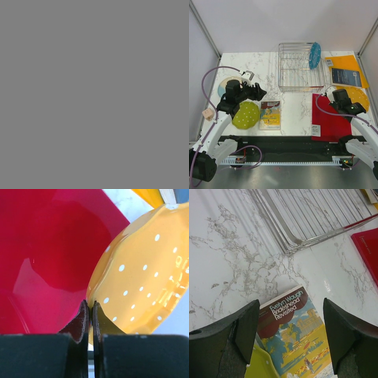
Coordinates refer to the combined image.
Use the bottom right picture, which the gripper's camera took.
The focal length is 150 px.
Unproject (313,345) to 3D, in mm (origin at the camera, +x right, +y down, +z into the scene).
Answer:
(62, 126, 306)

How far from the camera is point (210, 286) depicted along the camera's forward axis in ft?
1.026

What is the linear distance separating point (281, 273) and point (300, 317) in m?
0.109

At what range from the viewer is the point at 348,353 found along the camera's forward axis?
0.261 feet

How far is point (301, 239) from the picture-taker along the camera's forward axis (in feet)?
1.297

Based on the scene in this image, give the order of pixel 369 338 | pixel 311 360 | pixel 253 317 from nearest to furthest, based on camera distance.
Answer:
pixel 369 338
pixel 253 317
pixel 311 360

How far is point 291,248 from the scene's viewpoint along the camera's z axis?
1.245 feet

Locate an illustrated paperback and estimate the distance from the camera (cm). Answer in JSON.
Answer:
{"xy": [294, 346], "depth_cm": 29.7}

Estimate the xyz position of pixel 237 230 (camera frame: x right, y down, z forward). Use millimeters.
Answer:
(-105, -120, 358)

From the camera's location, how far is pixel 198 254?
32.4 cm

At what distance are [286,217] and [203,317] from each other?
0.301 m

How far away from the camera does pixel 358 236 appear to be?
16.92 inches

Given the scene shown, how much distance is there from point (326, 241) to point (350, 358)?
0.379m

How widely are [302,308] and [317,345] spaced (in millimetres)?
80

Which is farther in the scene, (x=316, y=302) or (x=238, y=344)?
(x=316, y=302)

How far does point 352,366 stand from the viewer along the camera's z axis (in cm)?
7.5

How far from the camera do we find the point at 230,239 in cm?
34.9

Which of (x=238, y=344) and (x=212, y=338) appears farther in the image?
(x=238, y=344)
